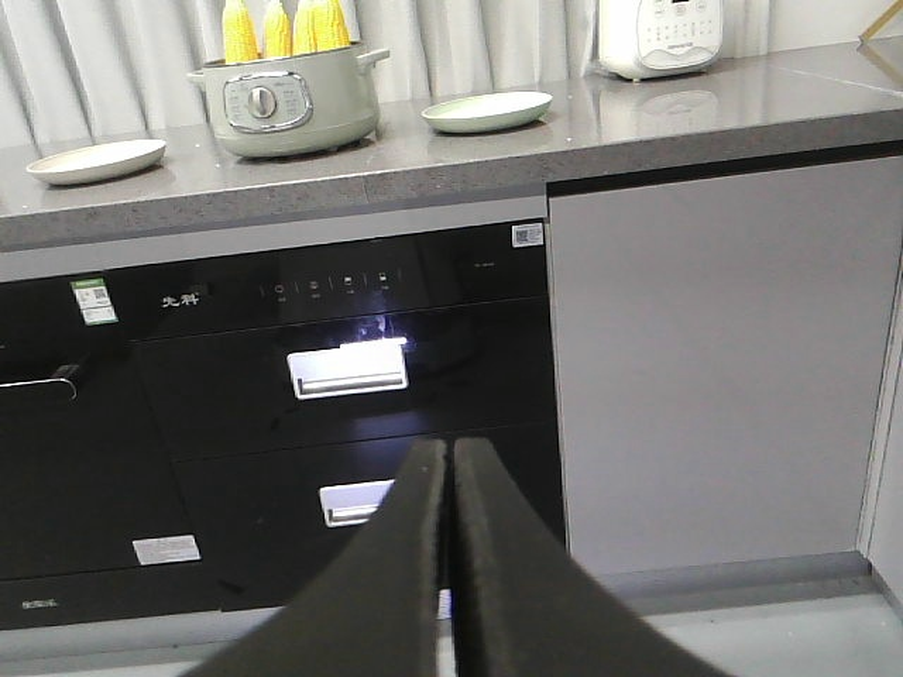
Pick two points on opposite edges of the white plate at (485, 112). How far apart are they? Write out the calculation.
Real span ≈ 17.7 cm
Endpoints: (427, 121), (549, 104)
Apparent span = √((549 − 427)² + (121 − 104)²) = 123 px
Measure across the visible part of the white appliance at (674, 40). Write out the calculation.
Real span ≈ 21.8 cm
Endpoints: (598, 40), (721, 40)
Apparent span = 721 − 598 = 123 px
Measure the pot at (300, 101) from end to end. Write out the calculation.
Real span ≈ 23.6 cm
Endpoints: (210, 113), (375, 92)
Apparent span = √((375 − 210)² + (113 − 92)²) = 166 px
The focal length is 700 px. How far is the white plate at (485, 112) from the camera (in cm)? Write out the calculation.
Distance = focal length × real span ÷ apparent span = 700 × 17.7 ÷ 123 = 100.7 cm
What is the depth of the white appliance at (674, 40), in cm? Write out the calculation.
Distance = focal length × real span ÷ apparent span = 700 × 21.8 ÷ 123 = 124.1 cm
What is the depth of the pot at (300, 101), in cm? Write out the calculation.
Distance = focal length × real span ÷ apparent span = 700 × 23.6 ÷ 166 = 99.5 cm
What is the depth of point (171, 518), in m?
1.116
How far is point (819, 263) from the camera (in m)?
0.927
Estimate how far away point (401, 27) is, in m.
1.386
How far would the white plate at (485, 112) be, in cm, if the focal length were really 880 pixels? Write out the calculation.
Distance = focal length × real span ÷ apparent span = 880 × 17.7 ÷ 123 = 126.6 cm
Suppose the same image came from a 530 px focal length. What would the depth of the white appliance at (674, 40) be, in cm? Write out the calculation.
Distance = focal length × real span ÷ apparent span = 530 × 21.8 ÷ 123 = 93.9 cm
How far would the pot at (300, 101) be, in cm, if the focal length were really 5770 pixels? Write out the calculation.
Distance = focal length × real span ÷ apparent span = 5770 × 23.6 ÷ 166 = 820.3 cm
